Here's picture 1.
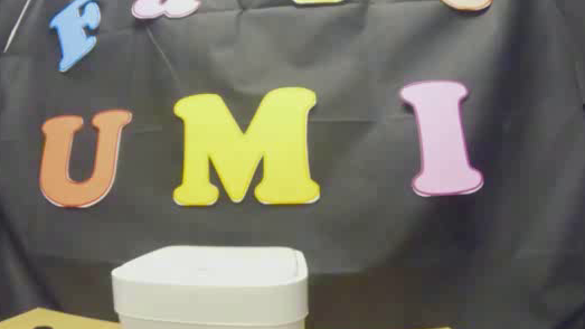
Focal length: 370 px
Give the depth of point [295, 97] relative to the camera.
Approx. 85.6 cm
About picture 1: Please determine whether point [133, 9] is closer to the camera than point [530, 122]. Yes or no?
No
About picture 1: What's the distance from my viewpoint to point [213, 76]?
Approx. 89.2 cm
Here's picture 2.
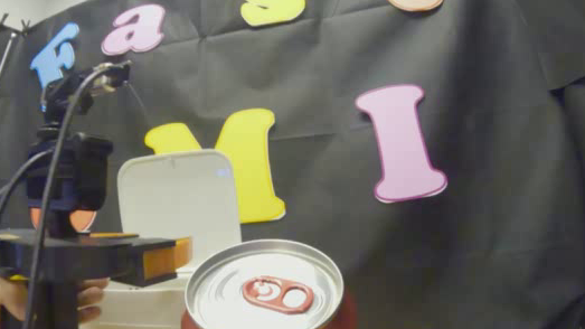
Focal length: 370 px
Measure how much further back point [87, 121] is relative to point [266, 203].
Approx. 13.6 cm
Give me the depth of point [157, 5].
Approx. 104.6 cm
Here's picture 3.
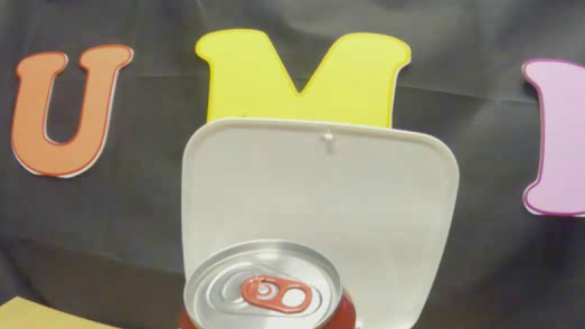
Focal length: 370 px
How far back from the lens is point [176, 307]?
Approx. 60.5 cm
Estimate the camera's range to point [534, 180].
Approx. 49.8 cm
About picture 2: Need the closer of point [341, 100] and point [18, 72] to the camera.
Point [341, 100]
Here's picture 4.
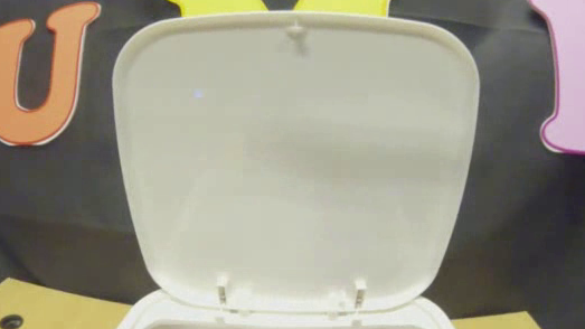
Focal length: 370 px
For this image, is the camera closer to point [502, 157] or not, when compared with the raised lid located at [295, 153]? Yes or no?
No
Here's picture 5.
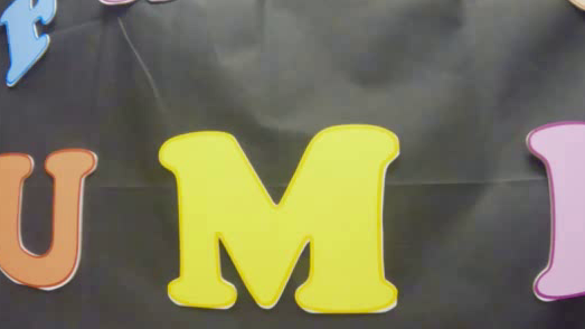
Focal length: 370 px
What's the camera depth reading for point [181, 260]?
Approx. 51.5 cm
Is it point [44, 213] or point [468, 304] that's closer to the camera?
Point [468, 304]
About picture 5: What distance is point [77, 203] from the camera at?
Approx. 54.4 cm
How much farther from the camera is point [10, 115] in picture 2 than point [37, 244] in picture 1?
16.7 cm
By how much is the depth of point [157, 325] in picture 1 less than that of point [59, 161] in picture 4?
25.8 cm
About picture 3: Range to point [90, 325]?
Approx. 60.8 cm
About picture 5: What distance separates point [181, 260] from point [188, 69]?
Approx. 34.8 cm
